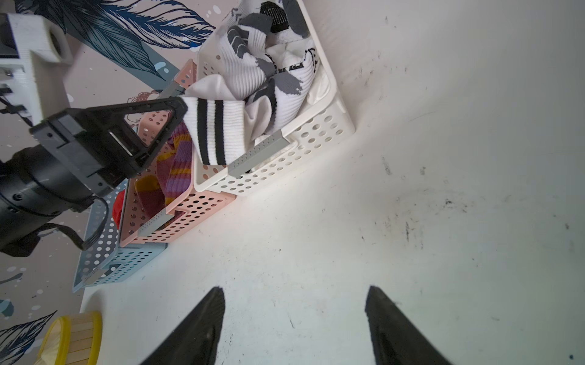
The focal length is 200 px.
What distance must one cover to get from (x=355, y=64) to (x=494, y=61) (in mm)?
141

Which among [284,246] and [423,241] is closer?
[423,241]

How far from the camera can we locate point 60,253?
2.146ft

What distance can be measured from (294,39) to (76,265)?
92.2 centimetres

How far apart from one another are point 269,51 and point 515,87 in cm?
31.4

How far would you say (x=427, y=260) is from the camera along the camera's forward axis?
177 mm

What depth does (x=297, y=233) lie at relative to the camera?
25.7cm

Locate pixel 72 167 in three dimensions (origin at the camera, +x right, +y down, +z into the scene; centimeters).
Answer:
(-17.7, -0.9, 16.3)

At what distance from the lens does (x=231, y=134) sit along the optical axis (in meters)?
0.246

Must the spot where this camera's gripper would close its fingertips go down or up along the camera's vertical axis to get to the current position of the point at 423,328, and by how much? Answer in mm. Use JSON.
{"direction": "down", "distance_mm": 62}

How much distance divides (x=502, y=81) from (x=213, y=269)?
405mm

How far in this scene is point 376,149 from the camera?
23.1 cm

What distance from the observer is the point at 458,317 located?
157 mm

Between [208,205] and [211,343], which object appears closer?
[211,343]

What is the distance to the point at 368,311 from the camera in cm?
9.0

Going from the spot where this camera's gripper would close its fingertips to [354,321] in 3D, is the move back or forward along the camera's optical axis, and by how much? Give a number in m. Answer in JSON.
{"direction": "forward", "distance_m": 0.099}

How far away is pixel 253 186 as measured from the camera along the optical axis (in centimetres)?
29.9

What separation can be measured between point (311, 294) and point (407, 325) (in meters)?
0.174

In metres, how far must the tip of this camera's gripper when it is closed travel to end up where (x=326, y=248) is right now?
0.141

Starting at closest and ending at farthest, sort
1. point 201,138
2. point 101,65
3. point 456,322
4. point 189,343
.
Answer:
1. point 189,343
2. point 456,322
3. point 201,138
4. point 101,65

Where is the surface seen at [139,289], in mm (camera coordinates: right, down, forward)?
(-328, 216, 435)

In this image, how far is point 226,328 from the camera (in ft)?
0.909

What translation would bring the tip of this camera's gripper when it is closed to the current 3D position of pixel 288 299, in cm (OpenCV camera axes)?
(-0.6, 7.9, 14.3)

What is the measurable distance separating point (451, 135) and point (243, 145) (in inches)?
8.50

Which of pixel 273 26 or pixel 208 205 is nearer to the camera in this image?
pixel 208 205

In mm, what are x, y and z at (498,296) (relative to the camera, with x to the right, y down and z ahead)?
(149, 79, 148)

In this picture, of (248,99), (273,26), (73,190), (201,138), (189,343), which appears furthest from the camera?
(273,26)
